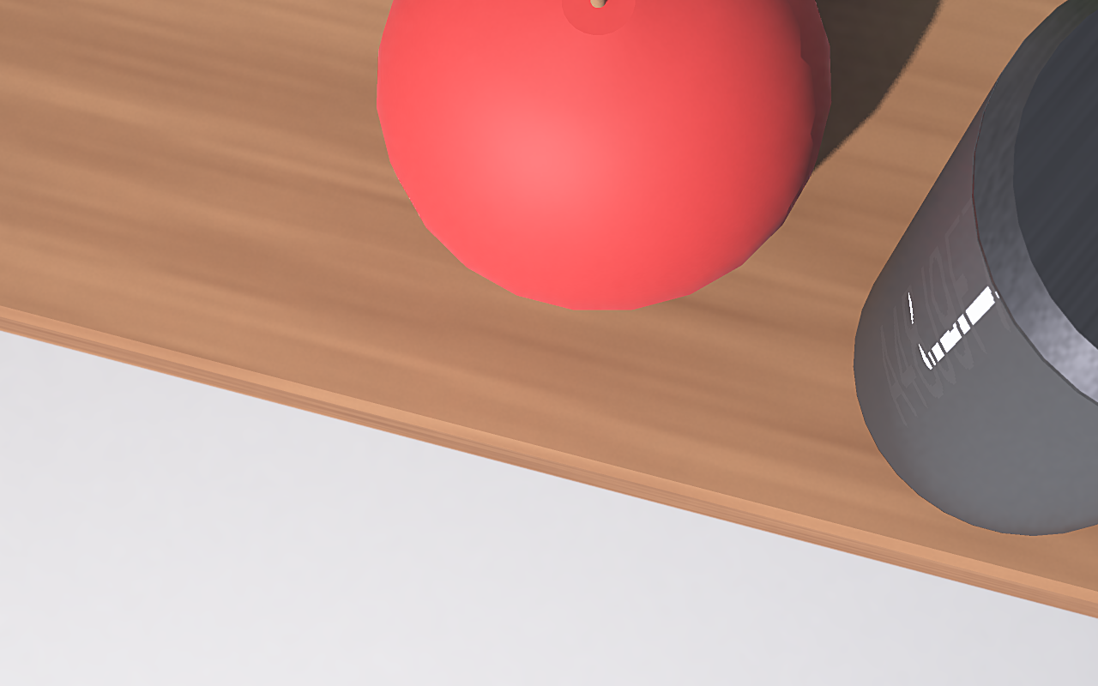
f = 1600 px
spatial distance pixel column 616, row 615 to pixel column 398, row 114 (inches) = 33.8
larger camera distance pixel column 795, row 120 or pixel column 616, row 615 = pixel column 616, row 615
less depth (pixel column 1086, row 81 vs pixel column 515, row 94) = pixel column 1086, row 81
